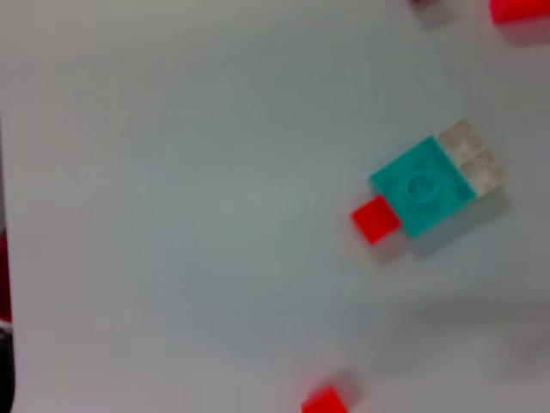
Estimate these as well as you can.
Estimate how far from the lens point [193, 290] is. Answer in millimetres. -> 227 millimetres
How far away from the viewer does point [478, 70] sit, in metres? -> 0.231 metres
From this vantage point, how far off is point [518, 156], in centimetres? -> 22.8 centimetres
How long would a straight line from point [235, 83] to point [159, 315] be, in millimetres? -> 108 millimetres
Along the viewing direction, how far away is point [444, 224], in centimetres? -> 22.7 centimetres
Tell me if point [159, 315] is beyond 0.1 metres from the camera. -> yes
